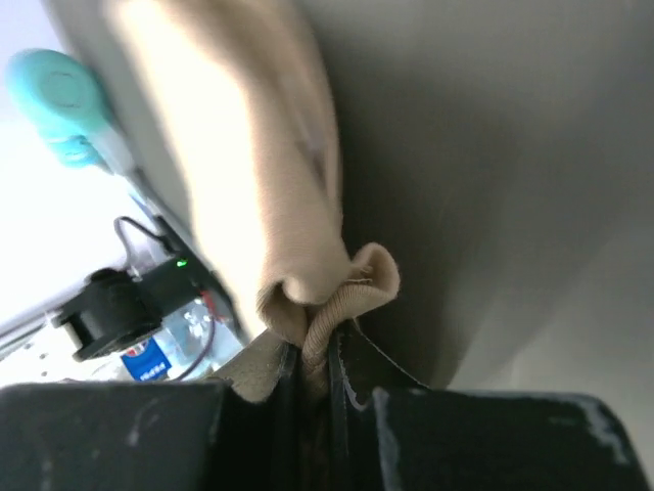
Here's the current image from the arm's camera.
Camera distance of pixel (53, 179) (mm)?
Roughly 639 mm.

What's the z-distance of pixel (273, 23) from the camera (mm)?
I'd estimate 133 mm.

How far into the scene is pixel (367, 113), counting from the camera (mm)?
Maybe 139 mm.

Which one is farther, camera-wise: pixel (409, 330) or pixel (280, 246)?
It would be pixel (409, 330).

What's the camera's distance to pixel (558, 373) (mm)?
131 mm, roughly.

Would you say pixel (258, 120) sits under 50 mm away from the camera?
no

